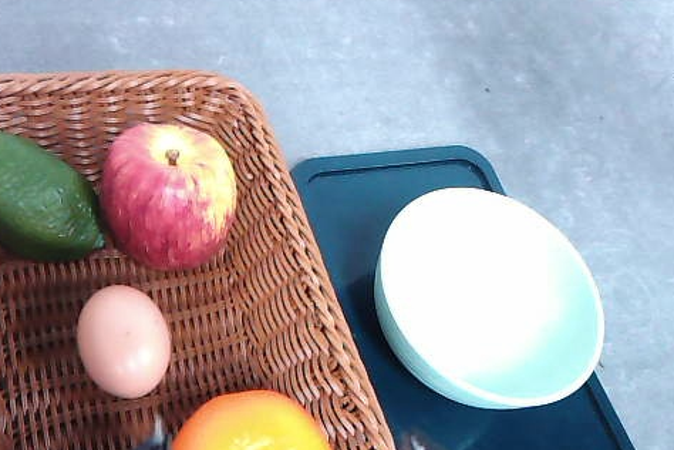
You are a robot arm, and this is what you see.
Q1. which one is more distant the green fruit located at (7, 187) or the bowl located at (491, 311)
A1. bowl

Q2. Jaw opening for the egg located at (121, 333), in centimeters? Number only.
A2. 4.4

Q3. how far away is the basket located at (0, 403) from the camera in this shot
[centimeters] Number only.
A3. 31.3

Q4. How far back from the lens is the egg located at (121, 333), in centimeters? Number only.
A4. 30.7

